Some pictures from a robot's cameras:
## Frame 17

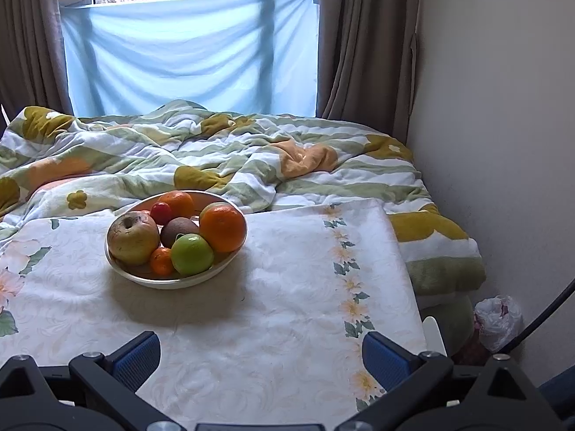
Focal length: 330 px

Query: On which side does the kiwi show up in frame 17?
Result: left
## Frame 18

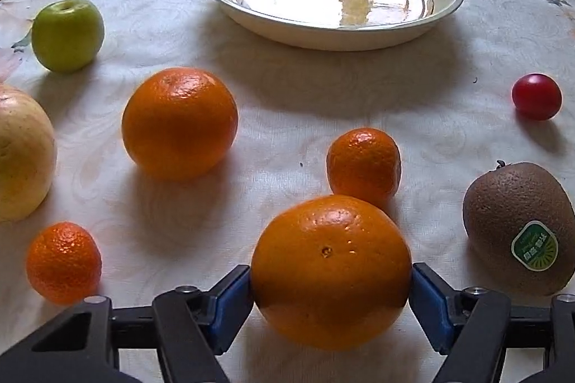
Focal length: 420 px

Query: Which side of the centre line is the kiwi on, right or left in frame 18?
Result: right
